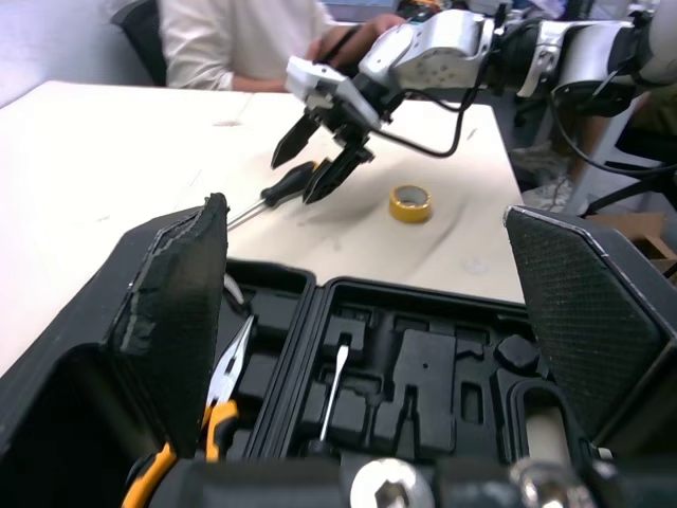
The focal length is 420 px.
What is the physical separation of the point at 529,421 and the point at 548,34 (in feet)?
1.031

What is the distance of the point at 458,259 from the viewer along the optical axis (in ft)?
1.328

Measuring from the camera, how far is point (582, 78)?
34.7 cm

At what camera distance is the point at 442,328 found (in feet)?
1.071

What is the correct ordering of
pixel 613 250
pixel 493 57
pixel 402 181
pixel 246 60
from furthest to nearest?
1. pixel 246 60
2. pixel 402 181
3. pixel 493 57
4. pixel 613 250

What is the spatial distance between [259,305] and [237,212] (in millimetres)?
173

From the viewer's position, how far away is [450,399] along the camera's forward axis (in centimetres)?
27.3

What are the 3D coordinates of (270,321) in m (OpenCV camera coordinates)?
(-0.052, 0.052, 0.320)

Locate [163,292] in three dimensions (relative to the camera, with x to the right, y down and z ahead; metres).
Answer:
(-0.026, 0.006, 0.061)

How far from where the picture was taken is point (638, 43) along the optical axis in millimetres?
321

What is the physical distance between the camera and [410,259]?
405mm

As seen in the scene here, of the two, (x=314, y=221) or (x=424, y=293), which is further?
(x=314, y=221)

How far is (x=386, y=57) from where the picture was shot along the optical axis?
401 mm

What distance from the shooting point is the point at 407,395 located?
0.279 m

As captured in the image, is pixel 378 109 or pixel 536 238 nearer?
pixel 536 238

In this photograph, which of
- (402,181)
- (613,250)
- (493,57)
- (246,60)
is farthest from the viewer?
(246,60)

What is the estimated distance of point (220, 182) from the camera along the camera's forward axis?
52.5 cm

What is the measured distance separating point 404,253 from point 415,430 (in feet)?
0.625

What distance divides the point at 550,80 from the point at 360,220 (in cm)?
22.2

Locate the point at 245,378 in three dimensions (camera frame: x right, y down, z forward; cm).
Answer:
(-6.2, 8.5, 28.2)

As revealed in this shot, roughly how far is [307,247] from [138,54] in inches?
27.82

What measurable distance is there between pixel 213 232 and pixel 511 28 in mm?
387
